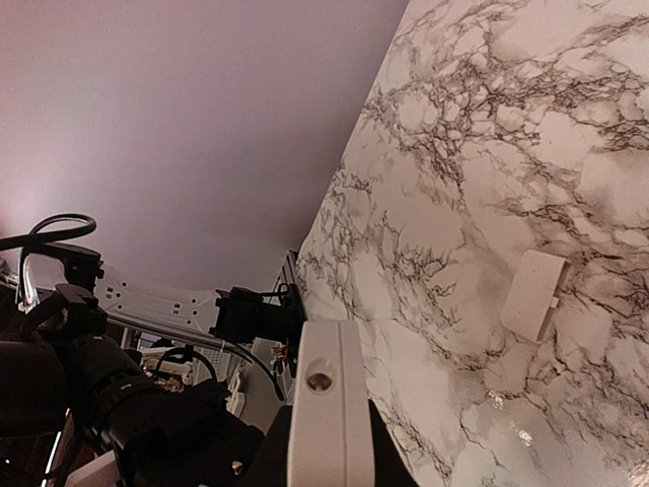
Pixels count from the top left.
Query: Tell me which of the small white battery cover at (534,294) and the spot at pixel (289,75) is more distant from the lens.
Result: spot at pixel (289,75)
Query: Which would the camera see as farther away: the spot at pixel (102,406) or the spot at pixel (497,186)?
Result: spot at pixel (497,186)
Query: How far from the small white battery cover at (534,294) is the spot at pixel (289,75), in mm?
Result: 579
